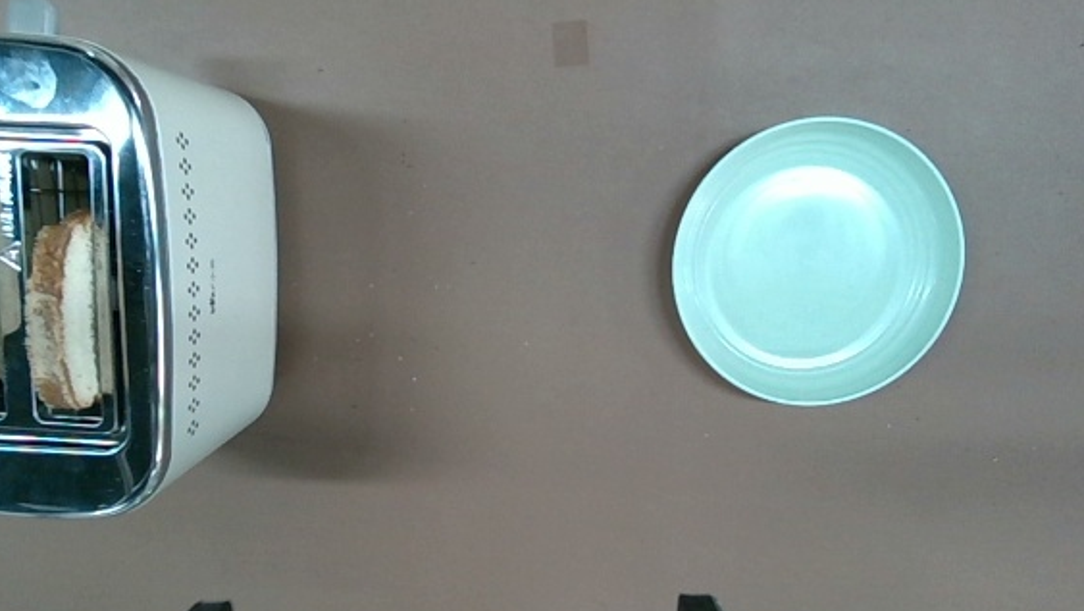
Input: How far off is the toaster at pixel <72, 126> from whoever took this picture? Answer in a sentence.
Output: The image puts the toaster at pixel <72, 126> at a depth of 359 mm.
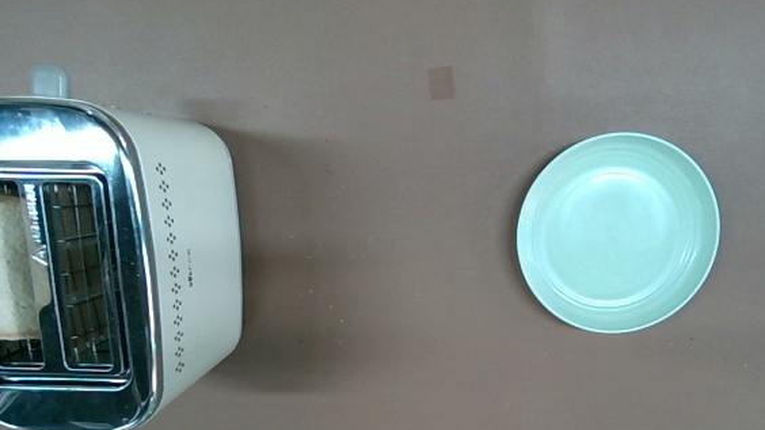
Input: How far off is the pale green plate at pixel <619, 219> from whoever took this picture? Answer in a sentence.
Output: The image puts the pale green plate at pixel <619, 219> at a depth of 529 mm.
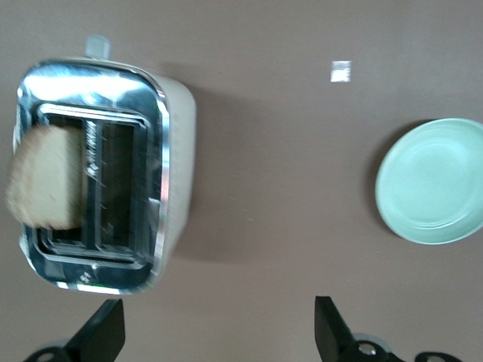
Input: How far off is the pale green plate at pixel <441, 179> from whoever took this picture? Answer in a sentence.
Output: The image puts the pale green plate at pixel <441, 179> at a depth of 502 mm.
